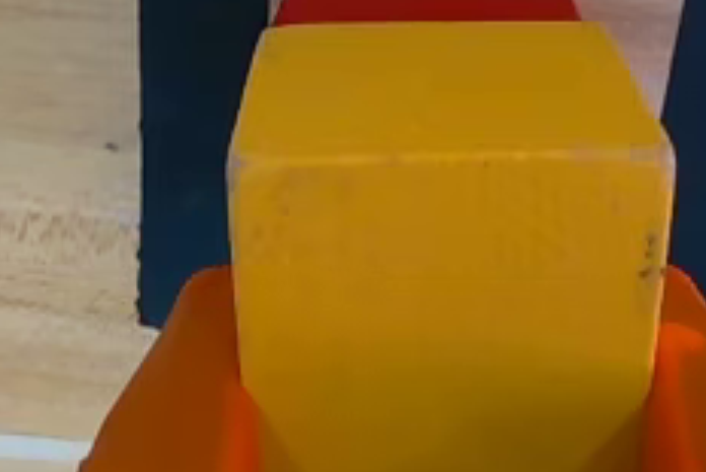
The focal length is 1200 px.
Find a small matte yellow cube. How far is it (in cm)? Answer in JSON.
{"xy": [451, 187], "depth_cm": 10.6}
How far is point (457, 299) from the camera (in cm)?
11.0
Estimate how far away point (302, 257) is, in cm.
10.9
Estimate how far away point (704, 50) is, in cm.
18.1
